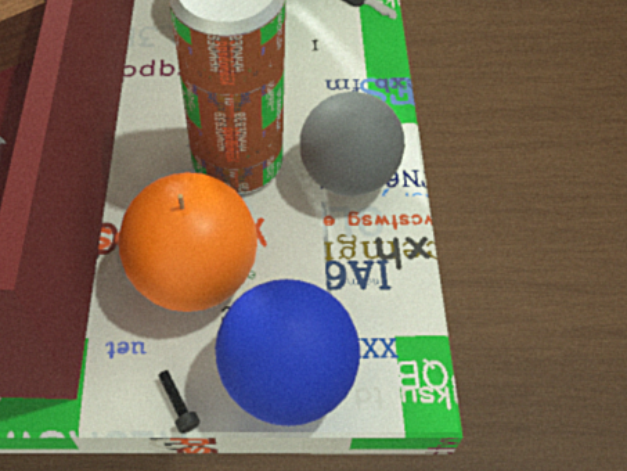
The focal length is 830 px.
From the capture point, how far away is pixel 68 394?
0.40m

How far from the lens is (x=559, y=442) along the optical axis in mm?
1113

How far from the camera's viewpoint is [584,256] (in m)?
1.25

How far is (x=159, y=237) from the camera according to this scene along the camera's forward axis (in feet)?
1.26

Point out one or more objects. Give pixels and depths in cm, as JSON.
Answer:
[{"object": "ball", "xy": [352, 143], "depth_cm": 42.8}, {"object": "can", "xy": [231, 65], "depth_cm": 37.4}]

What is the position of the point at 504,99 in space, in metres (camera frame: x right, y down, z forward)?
(0.309, -0.224, 1.399)

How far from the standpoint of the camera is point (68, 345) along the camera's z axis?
1.266ft

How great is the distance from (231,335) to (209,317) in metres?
0.07

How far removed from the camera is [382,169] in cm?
43.8

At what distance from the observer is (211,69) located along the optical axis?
0.38 metres

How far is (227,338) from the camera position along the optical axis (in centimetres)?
36.8

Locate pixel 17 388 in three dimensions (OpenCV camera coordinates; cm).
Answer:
(-14.3, 7.4, 39.2)
